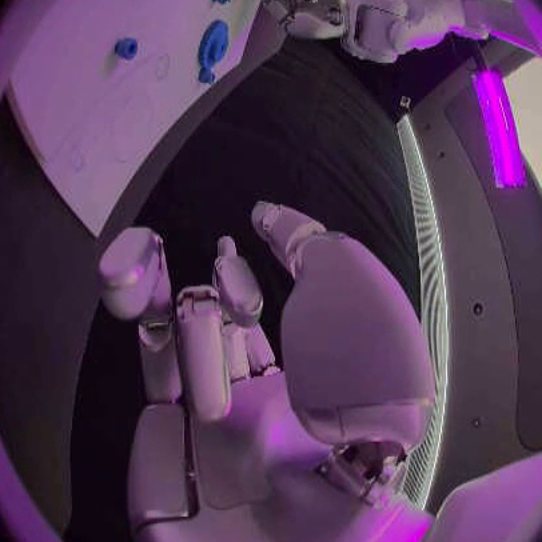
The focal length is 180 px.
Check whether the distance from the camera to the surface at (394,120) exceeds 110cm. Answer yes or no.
yes
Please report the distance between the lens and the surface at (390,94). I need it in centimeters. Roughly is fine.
Estimated at 170cm.
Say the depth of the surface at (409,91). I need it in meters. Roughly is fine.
1.52m or so.
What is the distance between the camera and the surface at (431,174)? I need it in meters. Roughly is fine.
Roughly 1.42m from the viewpoint.
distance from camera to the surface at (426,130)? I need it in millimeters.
Around 1482mm.
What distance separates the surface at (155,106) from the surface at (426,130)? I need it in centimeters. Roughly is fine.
About 280cm.
